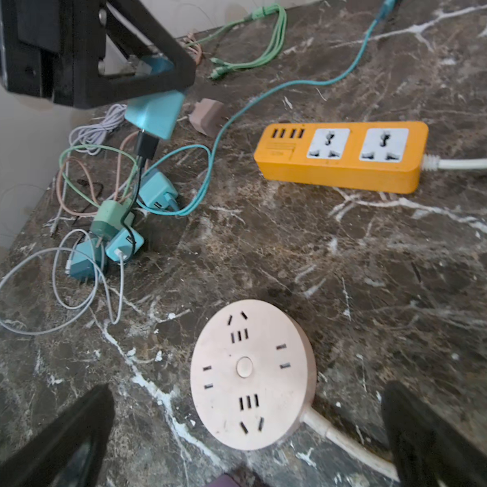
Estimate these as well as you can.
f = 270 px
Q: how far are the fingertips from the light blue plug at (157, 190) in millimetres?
307
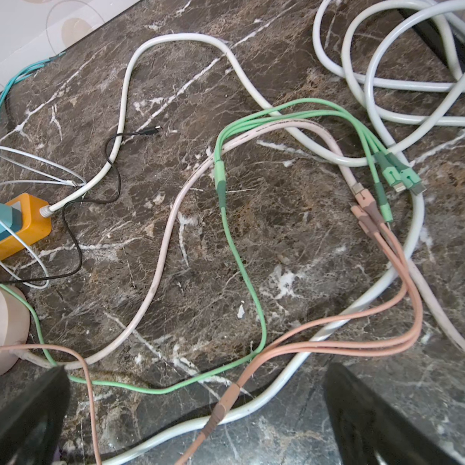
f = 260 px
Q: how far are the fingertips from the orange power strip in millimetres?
307
